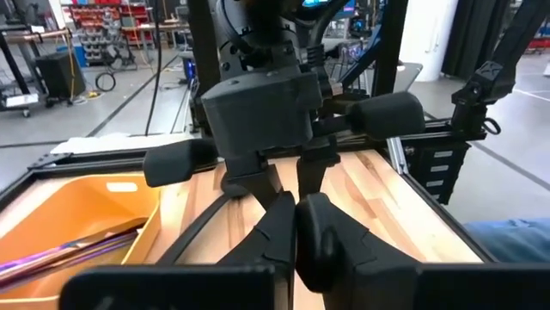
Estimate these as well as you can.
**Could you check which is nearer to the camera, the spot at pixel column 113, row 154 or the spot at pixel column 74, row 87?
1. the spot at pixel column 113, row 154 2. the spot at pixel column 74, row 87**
1. the spot at pixel column 113, row 154

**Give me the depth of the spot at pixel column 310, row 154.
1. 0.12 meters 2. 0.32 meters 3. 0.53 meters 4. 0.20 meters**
4. 0.20 meters

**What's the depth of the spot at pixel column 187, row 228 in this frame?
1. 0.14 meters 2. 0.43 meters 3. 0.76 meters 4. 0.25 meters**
2. 0.43 meters

